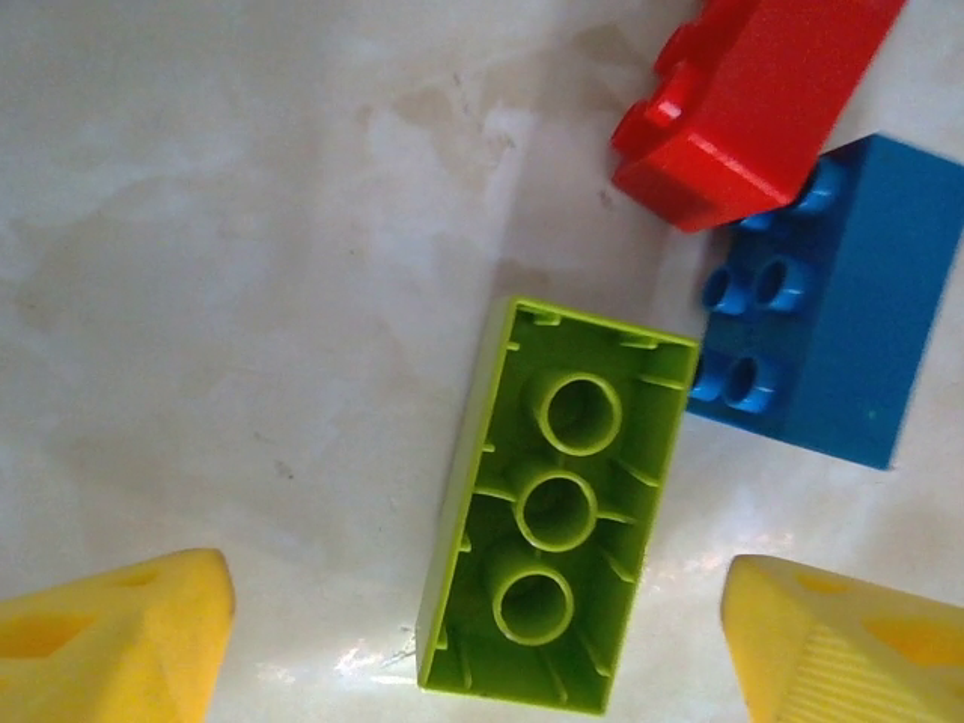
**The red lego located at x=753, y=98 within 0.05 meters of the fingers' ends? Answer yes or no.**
no

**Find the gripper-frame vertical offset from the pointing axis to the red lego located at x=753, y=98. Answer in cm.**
The TCP, moving up or down in the gripper's frame to center on the red lego located at x=753, y=98, needs to go 6.9 centimeters up.

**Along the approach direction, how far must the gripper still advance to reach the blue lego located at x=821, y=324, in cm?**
1.3 centimeters more.

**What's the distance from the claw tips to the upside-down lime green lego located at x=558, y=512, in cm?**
The upside-down lime green lego located at x=558, y=512 is 1.8 centimeters away.

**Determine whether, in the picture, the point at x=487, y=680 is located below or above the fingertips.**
The point at x=487, y=680 appears below the fingertips in the picture.

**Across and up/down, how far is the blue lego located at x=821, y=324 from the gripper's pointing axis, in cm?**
The sideways and vertical offset from the gripper's axis to the blue lego located at x=821, y=324 is 5.1 centimeters right and 3.9 centimeters up.

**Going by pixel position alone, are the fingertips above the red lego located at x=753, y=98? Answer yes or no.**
No.

